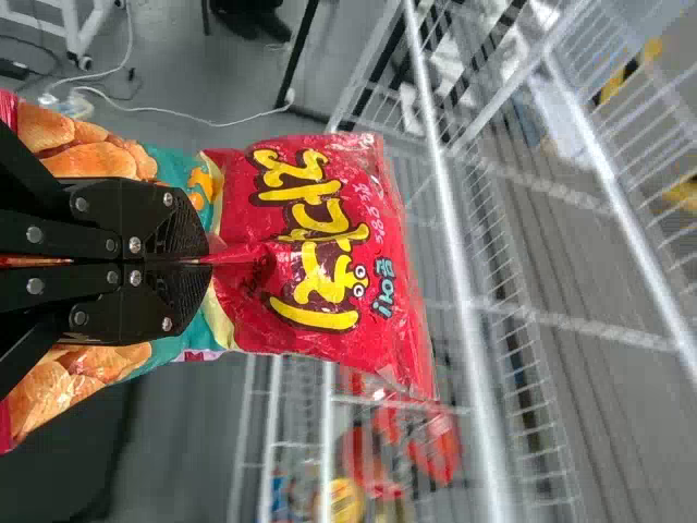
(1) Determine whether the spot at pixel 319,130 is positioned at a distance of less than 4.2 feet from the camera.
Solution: No.
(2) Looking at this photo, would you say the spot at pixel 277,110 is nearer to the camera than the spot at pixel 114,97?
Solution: No.
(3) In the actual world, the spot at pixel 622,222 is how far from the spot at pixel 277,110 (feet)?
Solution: 4.9 feet.
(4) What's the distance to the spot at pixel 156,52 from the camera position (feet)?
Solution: 5.4 feet.
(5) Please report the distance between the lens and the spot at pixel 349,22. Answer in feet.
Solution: 7.6 feet.
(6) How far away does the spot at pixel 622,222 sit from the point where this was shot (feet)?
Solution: 1.6 feet.
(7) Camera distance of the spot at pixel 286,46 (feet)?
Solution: 6.5 feet.
